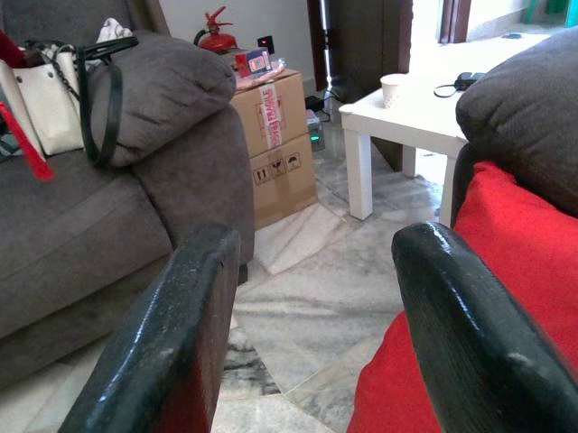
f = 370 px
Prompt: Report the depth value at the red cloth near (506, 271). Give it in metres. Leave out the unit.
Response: 0.337

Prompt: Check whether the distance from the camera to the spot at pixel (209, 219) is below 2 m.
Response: yes

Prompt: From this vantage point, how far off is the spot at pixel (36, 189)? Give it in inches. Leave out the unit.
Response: 25.1

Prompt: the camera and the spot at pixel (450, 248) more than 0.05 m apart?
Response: yes

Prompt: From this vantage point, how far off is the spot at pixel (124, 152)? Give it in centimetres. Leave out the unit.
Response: 62.1

